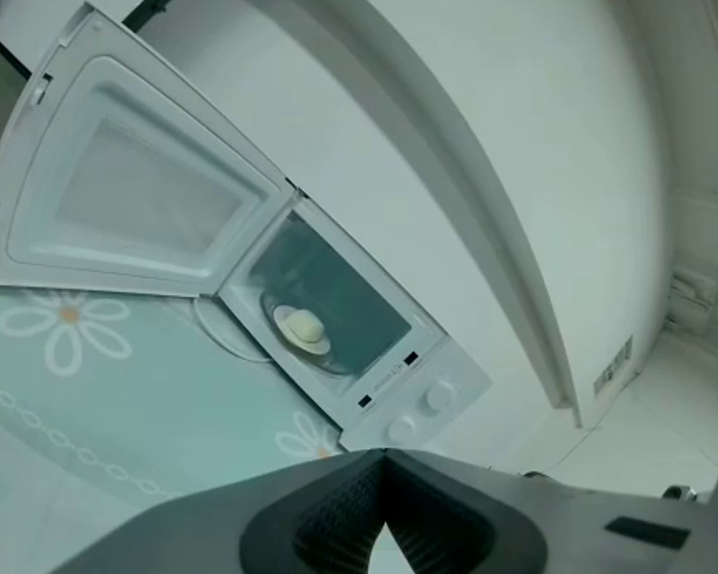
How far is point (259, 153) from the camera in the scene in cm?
30.1

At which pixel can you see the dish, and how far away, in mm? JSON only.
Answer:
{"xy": [300, 330], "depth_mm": 442}

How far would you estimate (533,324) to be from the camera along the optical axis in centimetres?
117.2

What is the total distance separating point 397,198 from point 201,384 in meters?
0.744

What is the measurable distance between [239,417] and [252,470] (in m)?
0.073

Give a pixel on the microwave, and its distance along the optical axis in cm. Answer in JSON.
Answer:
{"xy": [387, 375], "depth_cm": 35.7}

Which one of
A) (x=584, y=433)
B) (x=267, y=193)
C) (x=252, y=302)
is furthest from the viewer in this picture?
(x=584, y=433)

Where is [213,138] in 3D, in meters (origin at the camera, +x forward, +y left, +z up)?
(0.243, 0.159, 0.165)

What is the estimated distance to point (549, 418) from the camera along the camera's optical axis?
5.518 feet

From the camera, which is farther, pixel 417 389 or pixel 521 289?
pixel 521 289

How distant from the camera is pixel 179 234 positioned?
30.7 centimetres

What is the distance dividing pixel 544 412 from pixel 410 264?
1.901 m

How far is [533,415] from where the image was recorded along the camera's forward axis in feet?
5.089

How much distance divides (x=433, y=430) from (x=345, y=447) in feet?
0.463

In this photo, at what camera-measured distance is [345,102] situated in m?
0.679

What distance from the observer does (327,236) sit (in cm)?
40.4

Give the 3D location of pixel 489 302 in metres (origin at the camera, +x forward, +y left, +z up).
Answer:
(1.039, -0.589, -0.059)

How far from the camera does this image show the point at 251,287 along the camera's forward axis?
1.590 ft

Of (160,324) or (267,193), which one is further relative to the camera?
(267,193)
